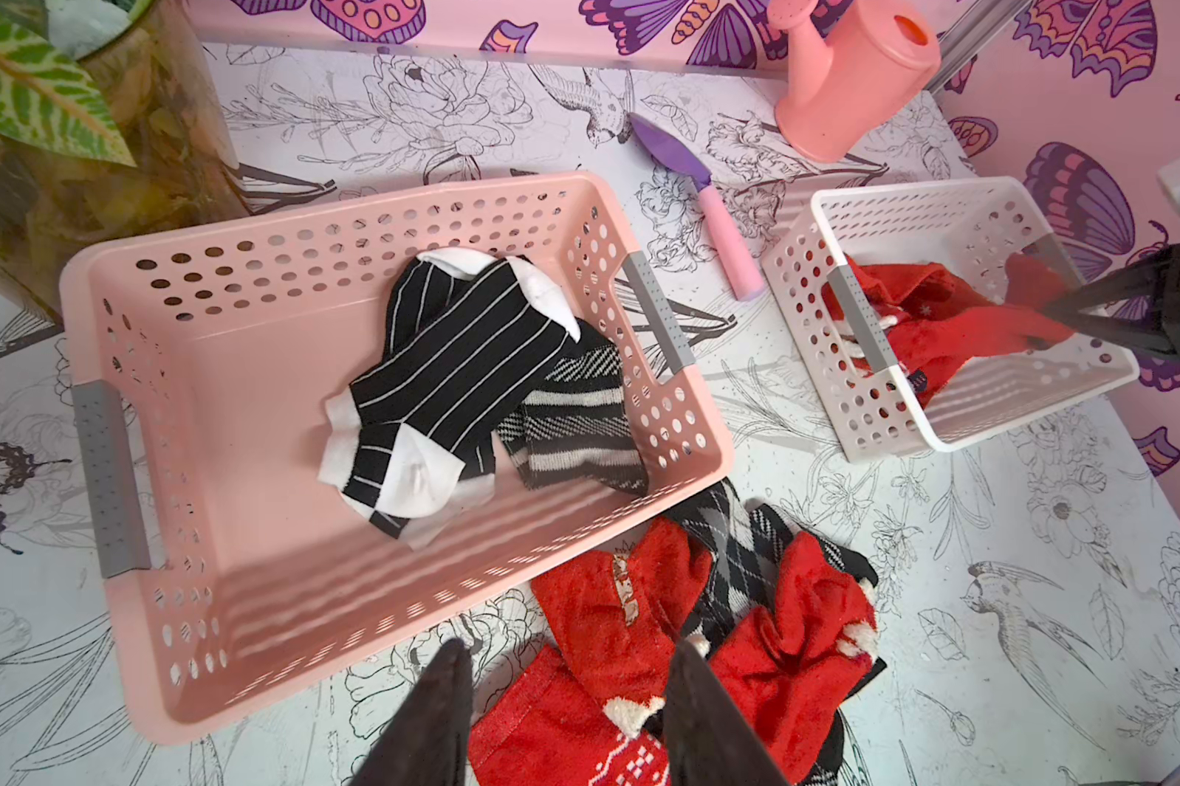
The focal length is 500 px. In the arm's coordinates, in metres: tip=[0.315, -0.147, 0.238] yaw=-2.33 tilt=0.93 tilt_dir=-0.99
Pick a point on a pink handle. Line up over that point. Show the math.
Pink handle: pixel (741, 271)
Going straight down, the gripper lands at: (461, 641)
Error right in the image ≈ 0.214 m
Error up in the image ≈ 0.272 m
Image right, in the arm's axes = (cos(yaw), sin(yaw)) = (cos(-2.33), sin(-2.33)) = (-0.688, -0.725)
Image up, in the arm's axes = (-sin(yaw), cos(yaw)) = (0.725, -0.688)
Move = error right · image right + error up · image up = 0.214 · (-0.688, -0.725) + 0.272 · (0.725, -0.688) = (0.050, -0.342) m
New position = tip + move = (0.315, -0.147) + (0.050, -0.342) = (0.365, -0.489) m
Length of the move = √(0.050² + (-0.342)²) = 0.346 m
Lined up to begin with (within 0.02 m)? 0.346 ≥ 0.02, so no
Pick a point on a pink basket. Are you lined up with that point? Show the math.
Pink basket: pixel (224, 323)
Going straight down, the gripper lands at: (461, 641)
Error right in the image ≈ -0.160 m
Error up in the image ≈ 0.169 m
Image right, in the arm's axes = (cos(yaw), sin(yaw)) = (cos(-2.33), sin(-2.33)) = (-0.688, -0.725)
Image up, in the arm's axes = (-sin(yaw), cos(yaw)) = (0.725, -0.688)
Move = error right · image right + error up · image up = -0.160 · (-0.688, -0.725) + 0.169 · (0.725, -0.688) = (0.233, 0.000) m
New position = tip + move = (0.315, -0.147) + (0.233, 0.000) = (0.548, -0.147) m
Length of the move = √(0.233² + 0.000²) = 0.233 m
Lined up (within 0.02 m)? 0.233 ≥ 0.02, so no
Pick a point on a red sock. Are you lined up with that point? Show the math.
Red sock: pixel (790, 664)
Going straight down, the gripper lands at: (461, 641)
Error right in the image ≈ 0.192 m
Error up in the image ≈ -0.014 m
Image right, in the arm's axes = (cos(yaw), sin(yaw)) = (cos(-2.33), sin(-2.33)) = (-0.688, -0.725)
Image up, in the arm's axes = (-sin(yaw), cos(yaw)) = (0.725, -0.688)
Move = error right · image right + error up · image up = 0.192 · (-0.688, -0.725) + (-0.014) · (0.725, -0.688) = (-0.142, -0.130) m
New position = tip + move = (0.315, -0.147) + (-0.142, -0.130) = (0.173, -0.277) m
Length of the move = √((-0.142)² + (-0.130)²) = 0.193 m
Lined up (within 0.02 m)? 0.193 ≥ 0.02, so no
